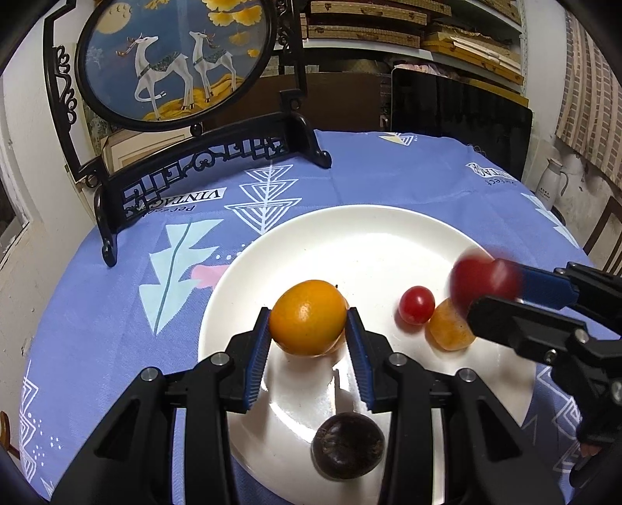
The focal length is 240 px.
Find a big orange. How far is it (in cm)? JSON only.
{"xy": [307, 318], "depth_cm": 9.8}
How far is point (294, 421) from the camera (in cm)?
12.5
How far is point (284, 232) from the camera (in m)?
0.21
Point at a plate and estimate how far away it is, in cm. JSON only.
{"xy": [374, 251], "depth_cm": 22.3}
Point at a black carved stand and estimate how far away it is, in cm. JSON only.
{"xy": [128, 193], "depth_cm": 28.0}
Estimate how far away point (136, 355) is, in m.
0.16
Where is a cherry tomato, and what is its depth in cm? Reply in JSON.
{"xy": [415, 307], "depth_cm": 15.5}
